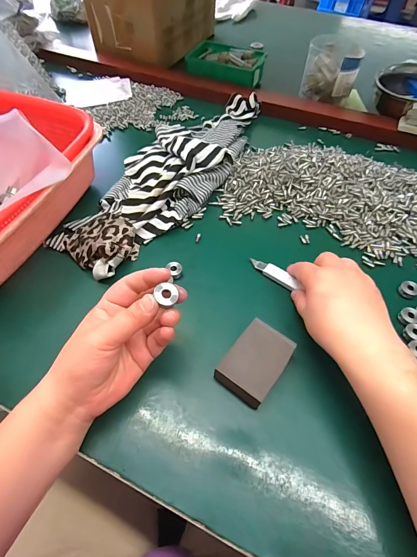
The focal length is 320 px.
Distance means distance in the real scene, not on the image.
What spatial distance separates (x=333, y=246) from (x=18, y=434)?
0.387 metres

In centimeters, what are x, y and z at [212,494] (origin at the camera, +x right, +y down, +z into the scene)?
(0.3, 17.3, 25.2)

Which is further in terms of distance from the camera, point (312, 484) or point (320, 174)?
point (320, 174)

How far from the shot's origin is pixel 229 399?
29.9cm

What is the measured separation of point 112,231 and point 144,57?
0.510 metres

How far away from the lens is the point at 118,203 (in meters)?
0.433

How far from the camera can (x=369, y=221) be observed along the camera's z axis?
42.8 cm

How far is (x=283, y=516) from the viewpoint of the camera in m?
0.247

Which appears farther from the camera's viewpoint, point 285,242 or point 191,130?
point 191,130

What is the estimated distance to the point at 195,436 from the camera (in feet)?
0.910

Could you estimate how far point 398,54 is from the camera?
779 mm

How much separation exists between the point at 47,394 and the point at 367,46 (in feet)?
3.296

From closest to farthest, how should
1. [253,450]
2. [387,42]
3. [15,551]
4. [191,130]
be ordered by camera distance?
[253,450] → [15,551] → [191,130] → [387,42]

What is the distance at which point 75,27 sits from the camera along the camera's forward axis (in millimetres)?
849

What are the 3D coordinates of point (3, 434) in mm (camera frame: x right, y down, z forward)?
(-157, 119, 241)

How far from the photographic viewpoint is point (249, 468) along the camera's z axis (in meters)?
0.264

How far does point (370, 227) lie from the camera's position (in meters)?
0.425

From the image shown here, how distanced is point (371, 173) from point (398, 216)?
8.8 cm

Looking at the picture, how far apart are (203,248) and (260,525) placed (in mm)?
286

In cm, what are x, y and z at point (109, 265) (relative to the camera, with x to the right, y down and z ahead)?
(-11.2, -1.5, 35.6)

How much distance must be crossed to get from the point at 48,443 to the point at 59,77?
2.412 feet

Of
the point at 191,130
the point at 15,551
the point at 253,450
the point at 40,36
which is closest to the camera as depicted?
the point at 253,450
